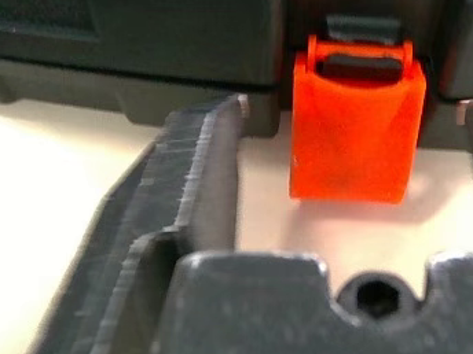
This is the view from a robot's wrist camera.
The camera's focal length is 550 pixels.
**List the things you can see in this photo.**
A black case, a bright orange-red latch, a pale surface and the dark gripper parts are in view.

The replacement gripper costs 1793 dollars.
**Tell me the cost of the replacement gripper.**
The replacement gripper costs 1793 dollars.

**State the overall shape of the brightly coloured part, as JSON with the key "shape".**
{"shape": "roughly rectangular"}

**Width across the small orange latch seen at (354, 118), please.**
approximately 0.028 metres

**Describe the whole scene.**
A dark gripper is seen up close in the foreground, partly blurred. Behind it, a black case with an orange-red latch sits on a pale surface.

